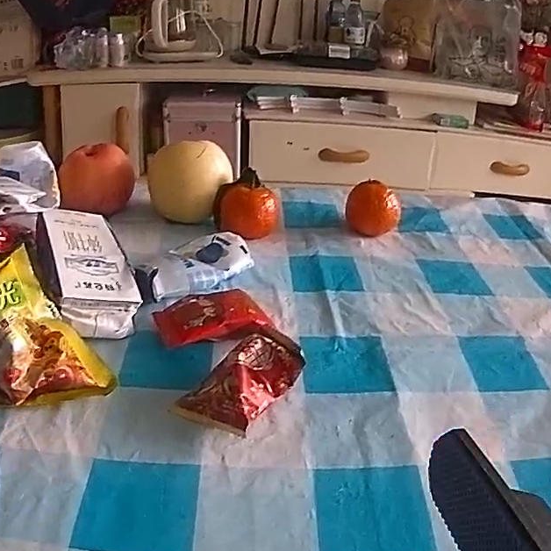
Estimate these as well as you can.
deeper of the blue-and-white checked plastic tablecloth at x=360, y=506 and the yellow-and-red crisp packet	The yellow-and-red crisp packet.
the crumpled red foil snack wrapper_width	3.6 centimetres.
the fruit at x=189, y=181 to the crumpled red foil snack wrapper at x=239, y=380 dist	24.5 centimetres.
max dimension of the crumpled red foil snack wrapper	6.6 centimetres.
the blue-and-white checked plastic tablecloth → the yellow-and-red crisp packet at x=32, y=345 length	19.2 centimetres.
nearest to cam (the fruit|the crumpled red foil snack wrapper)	The crumpled red foil snack wrapper.
